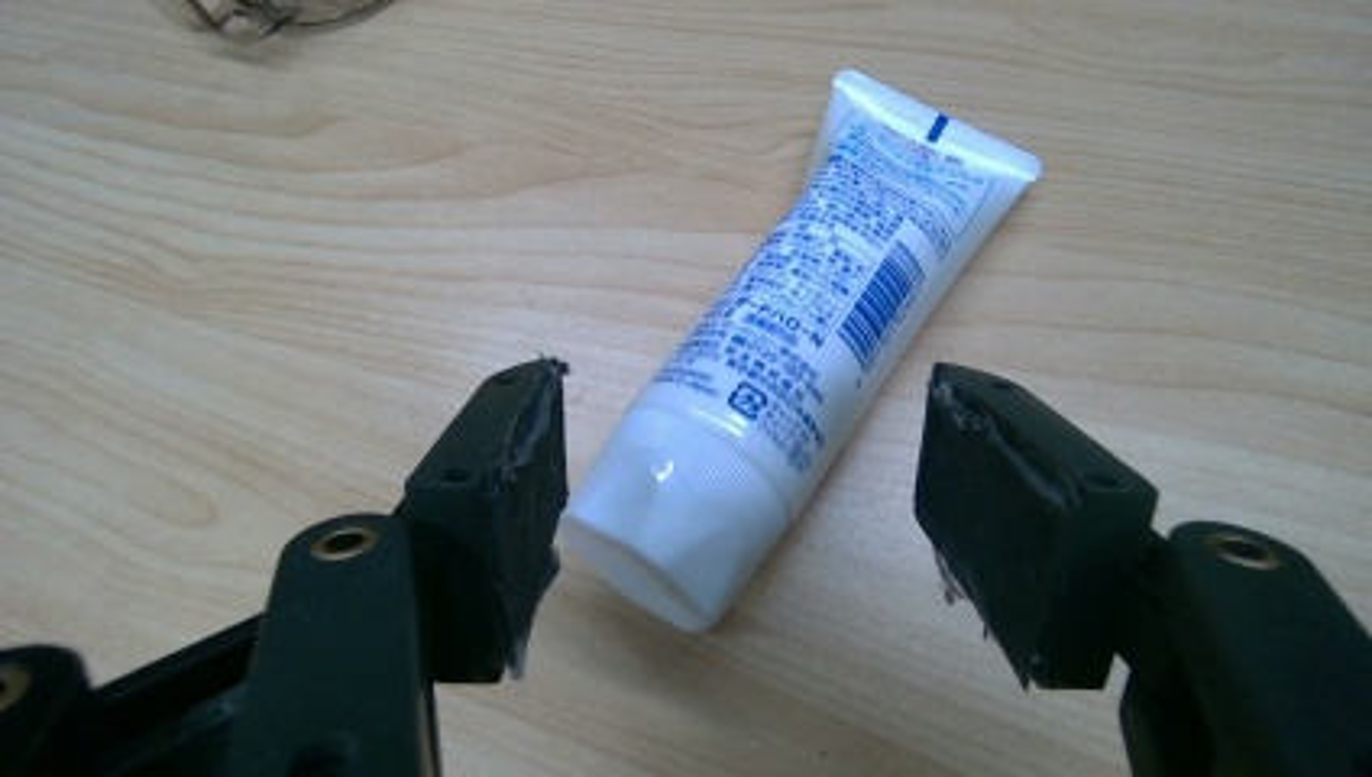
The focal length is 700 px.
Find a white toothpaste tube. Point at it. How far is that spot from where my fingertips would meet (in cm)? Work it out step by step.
Where the fingertips would meet: pixel (739, 442), depth ≈ 11.2 cm
White toothpaste tube: pixel (736, 428), depth ≈ 12.5 cm
Ahead = object depth - fingertip depth = 12.5 - 11.2 = 1.3 cm
Right of the fingertips ≈ 0.0 cm
Down from the fingertips ≈ -0.1 cm
Total distance = sqrt(ahead^2 + right^2 + down^2) = sqrt(1.3^2 + 0.0^2 + (-0.1)^2) = 1.3 cm
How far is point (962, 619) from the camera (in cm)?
14.3
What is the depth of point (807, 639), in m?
0.144
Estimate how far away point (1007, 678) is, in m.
0.137
